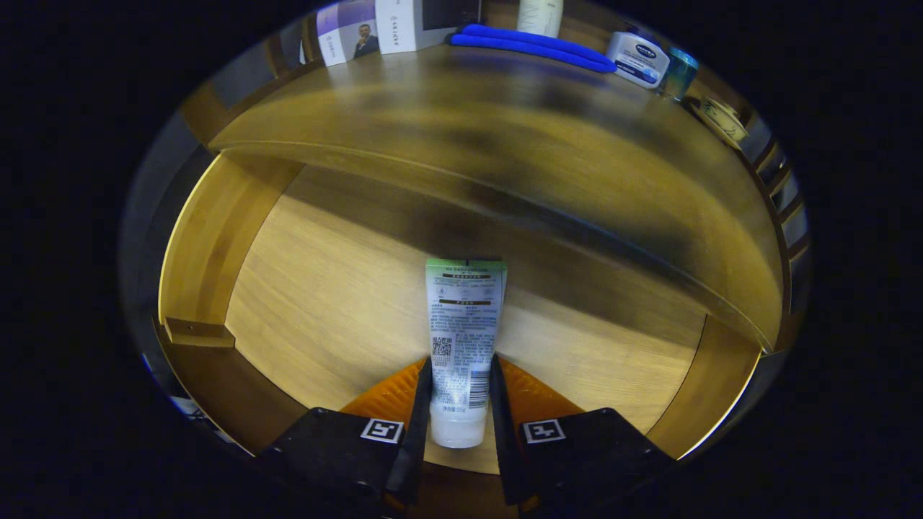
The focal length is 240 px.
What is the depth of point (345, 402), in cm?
14.4
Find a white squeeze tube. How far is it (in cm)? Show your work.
Location: (461, 339)
Edge pixels: (430, 353), (494, 353)
Apparent size = 494 - 430 = 64 px
True size ≈ 3.5 cm
Distance = focal length · true size / apparent size = 240 · 3.5 / 64 = 13.1 cm
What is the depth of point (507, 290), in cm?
16.5
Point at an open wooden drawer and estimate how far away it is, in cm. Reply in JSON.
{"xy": [324, 288], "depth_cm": 16.8}
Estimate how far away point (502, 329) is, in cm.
15.9
